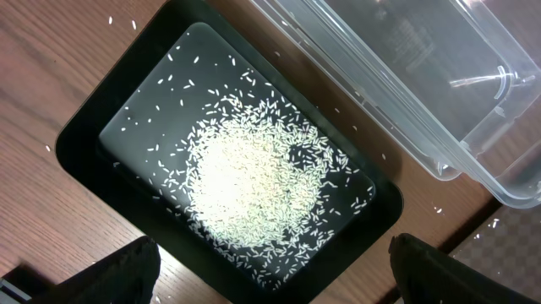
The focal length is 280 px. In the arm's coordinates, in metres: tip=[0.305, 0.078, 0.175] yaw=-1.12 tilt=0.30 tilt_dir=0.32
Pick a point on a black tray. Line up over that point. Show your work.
Black tray: at (85, 160)
Spot straight below the gripper: (263, 157)
Gap right in the image: about -0.169 m
Gap up in the image: about -0.001 m
Image right, in the arm's axes = (cos(yaw), sin(yaw)) = (cos(-1.12), sin(-1.12)) = (0.436, -0.900)
Image up, in the arm's axes = (-sin(yaw), cos(yaw)) = (0.900, 0.436)
Move = gap right * image right + gap up * image up = -0.169 * (0.436, -0.900) + (-0.001) * (0.900, 0.436) = (-0.075, 0.152) m
New position = tip + move = (0.305, 0.078) + (-0.075, 0.152) = (0.230, 0.230) m
Distance to move = sqrt((-0.075)^2 + 0.152^2) = 0.169 m
Lined up before moving (within 0.02 m)? 0.169 >= 0.02, so no
